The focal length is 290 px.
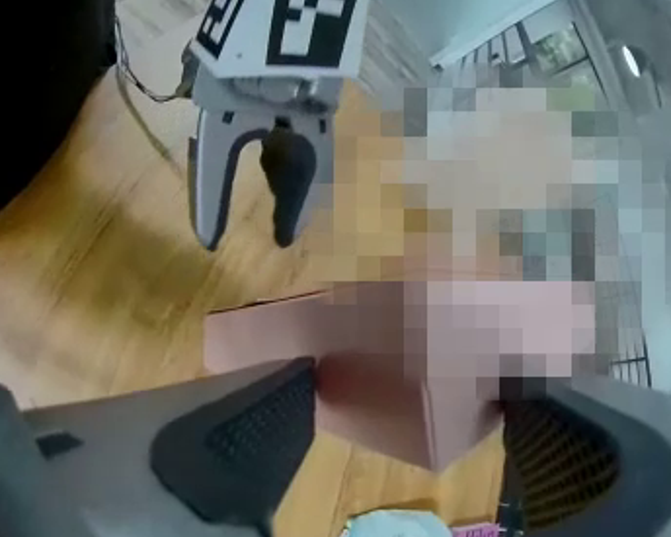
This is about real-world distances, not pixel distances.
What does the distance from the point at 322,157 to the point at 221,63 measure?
111mm

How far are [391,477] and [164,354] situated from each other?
0.371 meters

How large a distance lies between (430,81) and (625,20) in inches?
161.95

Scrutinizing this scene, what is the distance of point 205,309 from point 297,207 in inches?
7.38

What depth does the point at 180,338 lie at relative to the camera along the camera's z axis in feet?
1.069

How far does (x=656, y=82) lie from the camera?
221.4cm

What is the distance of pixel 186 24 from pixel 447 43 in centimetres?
295.7

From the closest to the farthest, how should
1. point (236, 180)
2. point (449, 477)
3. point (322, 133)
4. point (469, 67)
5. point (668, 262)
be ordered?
1. point (322, 133)
2. point (236, 180)
3. point (449, 477)
4. point (469, 67)
5. point (668, 262)

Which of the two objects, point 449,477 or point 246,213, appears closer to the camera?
point 246,213

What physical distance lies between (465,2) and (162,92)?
296.3cm

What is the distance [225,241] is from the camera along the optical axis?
0.371 metres

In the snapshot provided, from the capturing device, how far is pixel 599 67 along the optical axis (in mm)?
3240

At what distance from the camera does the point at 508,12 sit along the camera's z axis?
1.698 metres

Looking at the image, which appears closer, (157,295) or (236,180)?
(157,295)

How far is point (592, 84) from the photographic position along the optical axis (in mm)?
3735

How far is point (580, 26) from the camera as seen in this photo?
9.515ft

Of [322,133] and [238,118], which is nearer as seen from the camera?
[238,118]

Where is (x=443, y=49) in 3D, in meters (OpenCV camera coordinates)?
(1.006, -2.213, 2.326)

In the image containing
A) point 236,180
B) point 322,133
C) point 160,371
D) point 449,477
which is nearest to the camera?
point 322,133

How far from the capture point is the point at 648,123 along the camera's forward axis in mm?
2607

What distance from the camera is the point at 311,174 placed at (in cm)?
22.6

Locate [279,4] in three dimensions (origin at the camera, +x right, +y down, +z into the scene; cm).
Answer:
(-3.5, -12.6, 11.4)

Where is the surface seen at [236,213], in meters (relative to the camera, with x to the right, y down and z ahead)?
(-0.129, -0.068, 0.384)
